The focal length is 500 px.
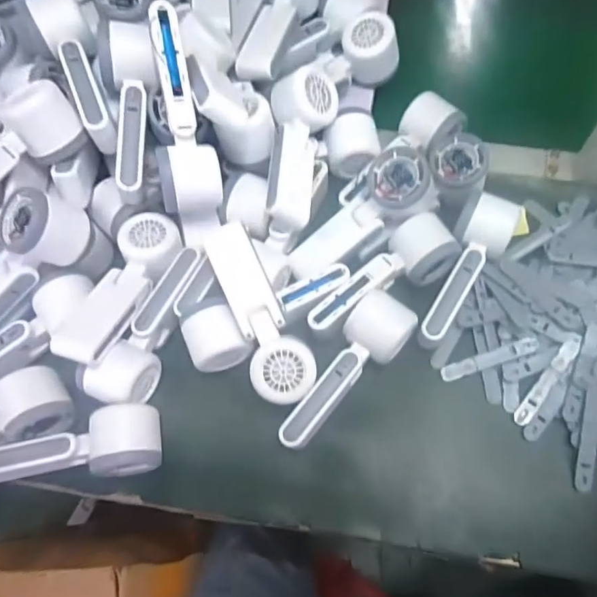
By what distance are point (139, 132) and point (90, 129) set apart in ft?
0.14

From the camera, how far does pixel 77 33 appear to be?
1.699 ft

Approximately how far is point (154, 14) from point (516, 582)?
2.641ft

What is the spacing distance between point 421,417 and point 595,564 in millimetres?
189

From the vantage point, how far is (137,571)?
2.006 ft

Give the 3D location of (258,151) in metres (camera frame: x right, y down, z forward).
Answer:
(-0.038, -0.142, 0.503)

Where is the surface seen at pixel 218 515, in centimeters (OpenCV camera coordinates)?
(-7.2, 19.9, 44.3)

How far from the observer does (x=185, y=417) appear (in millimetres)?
482

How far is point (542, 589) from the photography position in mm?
609

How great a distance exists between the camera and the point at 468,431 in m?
0.45

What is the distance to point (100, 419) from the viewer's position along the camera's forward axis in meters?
0.43

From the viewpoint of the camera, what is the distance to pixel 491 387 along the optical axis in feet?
1.51

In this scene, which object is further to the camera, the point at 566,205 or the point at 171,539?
the point at 171,539

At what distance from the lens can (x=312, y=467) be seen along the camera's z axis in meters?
0.45

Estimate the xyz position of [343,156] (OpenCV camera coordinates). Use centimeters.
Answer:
(4.9, -14.9, 53.8)

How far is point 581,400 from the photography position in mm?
432

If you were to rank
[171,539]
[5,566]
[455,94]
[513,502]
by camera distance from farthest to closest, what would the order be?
[455,94], [171,539], [5,566], [513,502]

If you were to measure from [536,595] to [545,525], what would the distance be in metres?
0.29

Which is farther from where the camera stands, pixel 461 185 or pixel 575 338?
pixel 461 185

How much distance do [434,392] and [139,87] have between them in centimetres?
40.5

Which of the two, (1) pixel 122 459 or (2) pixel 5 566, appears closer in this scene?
(1) pixel 122 459

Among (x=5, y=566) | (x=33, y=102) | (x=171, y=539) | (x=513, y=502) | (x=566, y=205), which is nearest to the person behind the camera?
(x=513, y=502)

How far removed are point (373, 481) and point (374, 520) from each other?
3.4 centimetres
